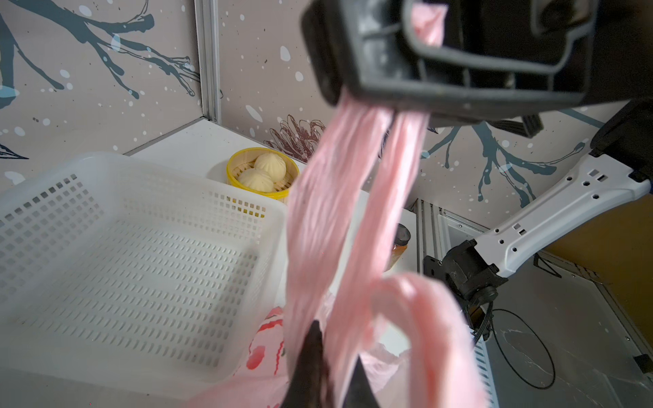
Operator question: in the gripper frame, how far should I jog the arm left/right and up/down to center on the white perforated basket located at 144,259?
To line the gripper up with the white perforated basket located at 144,259 in its own frame, it should move 292 millimeters to the left and 160 millimeters down.
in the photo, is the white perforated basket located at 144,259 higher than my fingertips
Yes.
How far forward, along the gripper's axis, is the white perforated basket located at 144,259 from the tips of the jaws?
That'd be 226 millimeters.
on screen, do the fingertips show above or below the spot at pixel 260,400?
In the photo, the fingertips are above the spot at pixel 260,400.
